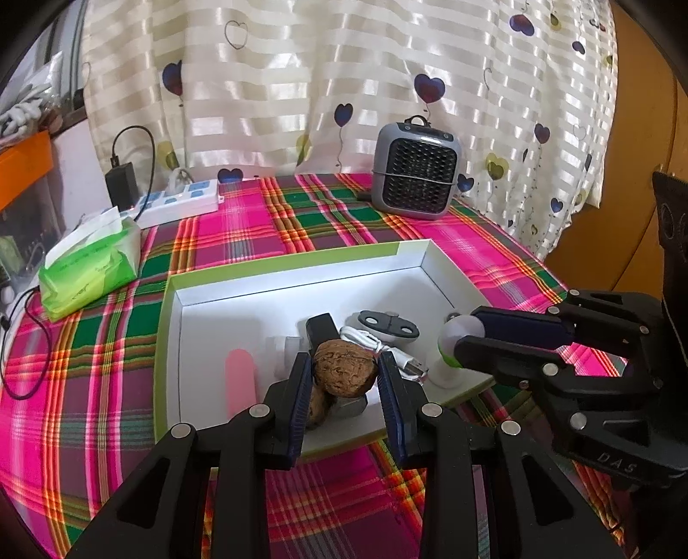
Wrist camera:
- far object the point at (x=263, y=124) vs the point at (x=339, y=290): the point at (x=263, y=124)
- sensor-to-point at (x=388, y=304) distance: 228 mm
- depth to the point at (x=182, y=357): 165 mm
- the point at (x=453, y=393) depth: 169 mm
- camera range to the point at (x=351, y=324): 208 mm
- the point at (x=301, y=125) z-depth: 383 mm
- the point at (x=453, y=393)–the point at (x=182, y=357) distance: 199 mm
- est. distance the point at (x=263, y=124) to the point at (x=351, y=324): 363 mm
